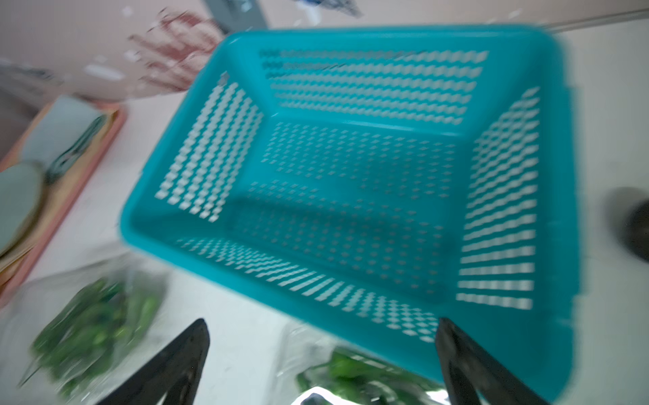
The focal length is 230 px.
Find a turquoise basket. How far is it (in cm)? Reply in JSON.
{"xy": [357, 182], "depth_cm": 28.8}
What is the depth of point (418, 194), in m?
0.265
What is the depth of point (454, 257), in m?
0.229
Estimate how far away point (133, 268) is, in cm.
32.1
